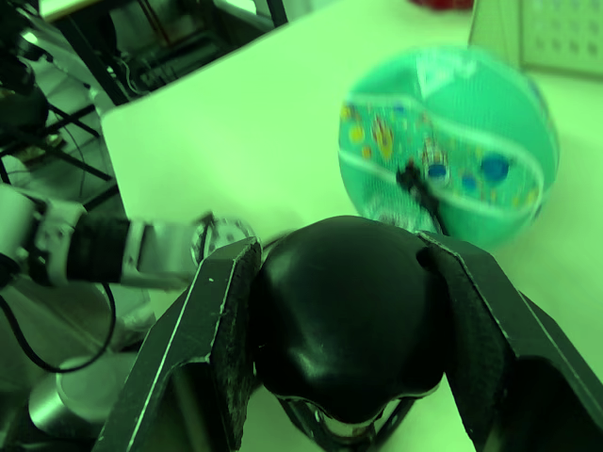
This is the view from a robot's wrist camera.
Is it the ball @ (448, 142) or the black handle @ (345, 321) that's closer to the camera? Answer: Of the two, the ball @ (448, 142) and the black handle @ (345, 321), the one nearest the camera is the black handle.
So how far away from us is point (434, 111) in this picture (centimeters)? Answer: Point (434, 111) sits 27 centimeters from the camera.
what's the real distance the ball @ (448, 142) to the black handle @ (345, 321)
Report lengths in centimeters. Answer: Between the ball @ (448, 142) and the black handle @ (345, 321), the distance is 23 centimeters.
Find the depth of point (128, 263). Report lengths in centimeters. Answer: The camera sees point (128, 263) at a depth of 31 centimeters.
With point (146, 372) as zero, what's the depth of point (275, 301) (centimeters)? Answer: Taking point (146, 372) as the reference, point (275, 301) is farther away by 2 centimeters.
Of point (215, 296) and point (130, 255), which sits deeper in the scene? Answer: Of point (215, 296) and point (130, 255), the one farther from the camera is point (130, 255).
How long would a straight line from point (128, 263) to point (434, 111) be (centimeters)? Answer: The straight-line distance between point (128, 263) and point (434, 111) is 27 centimeters.
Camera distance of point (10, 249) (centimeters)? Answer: By my estimate, point (10, 249) is 27 centimeters from the camera.
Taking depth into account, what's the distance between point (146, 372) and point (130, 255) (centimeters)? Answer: The Euclidean distance from point (146, 372) to point (130, 255) measures 28 centimeters.
